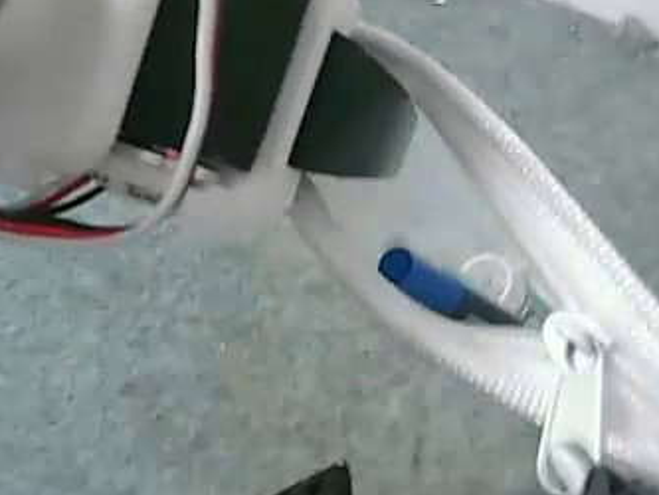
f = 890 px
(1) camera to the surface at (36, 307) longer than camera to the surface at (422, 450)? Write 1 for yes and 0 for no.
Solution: 1
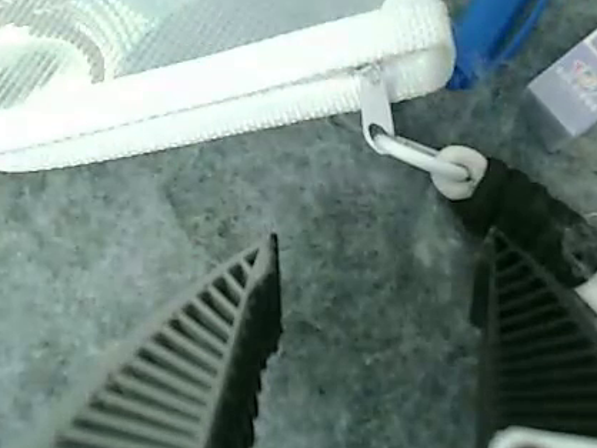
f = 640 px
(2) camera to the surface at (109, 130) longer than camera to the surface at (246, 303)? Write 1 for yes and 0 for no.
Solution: 1
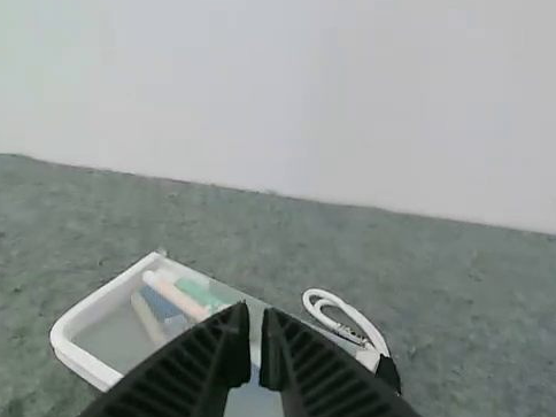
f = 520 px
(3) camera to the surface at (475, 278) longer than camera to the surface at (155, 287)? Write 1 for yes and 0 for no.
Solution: 1
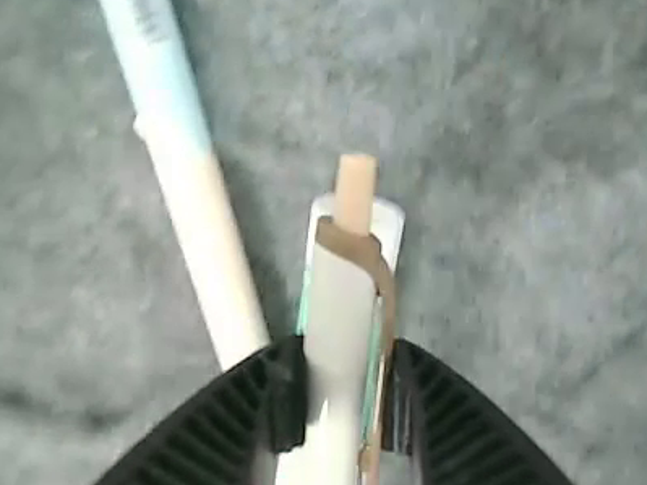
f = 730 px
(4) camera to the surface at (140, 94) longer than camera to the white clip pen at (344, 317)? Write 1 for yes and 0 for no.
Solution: 1
